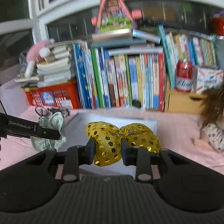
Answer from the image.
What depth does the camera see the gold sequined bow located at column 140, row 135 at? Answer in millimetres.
Its depth is about 156 millimetres.
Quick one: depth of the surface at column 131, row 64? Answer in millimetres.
It's 478 millimetres away.
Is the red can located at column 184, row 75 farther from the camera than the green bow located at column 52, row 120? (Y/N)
Y
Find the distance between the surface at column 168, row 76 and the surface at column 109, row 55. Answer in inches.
About 9.4 inches apart.
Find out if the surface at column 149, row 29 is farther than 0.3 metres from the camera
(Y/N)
Y
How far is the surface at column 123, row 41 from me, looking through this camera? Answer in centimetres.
Maybe 42.0 centimetres.
